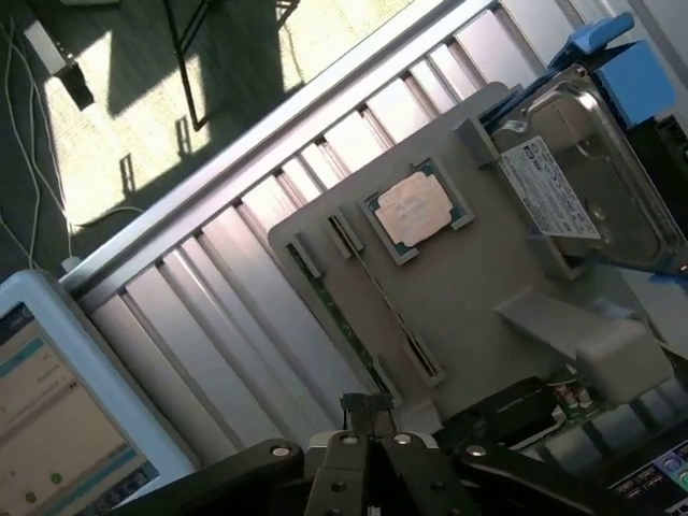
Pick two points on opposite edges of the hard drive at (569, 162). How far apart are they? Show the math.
True size ≈ 9.8 cm
Edges: (531, 94), (629, 267)
Size in the image = √((629 − 531)² + (267 − 94)²) = 199 px
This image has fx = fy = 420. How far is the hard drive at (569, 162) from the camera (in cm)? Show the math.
Distance from the camera = focal length × true size / size in the image = 420 × 9.8 / 199 = 20.7 cm
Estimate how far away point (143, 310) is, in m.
0.339
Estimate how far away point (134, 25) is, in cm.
114.6
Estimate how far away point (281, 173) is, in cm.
33.1
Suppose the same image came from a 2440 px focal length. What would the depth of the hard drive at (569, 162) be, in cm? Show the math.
Distance from the camera = focal length × true size / size in the image = 2440 × 9.8 / 199 = 120.2 cm
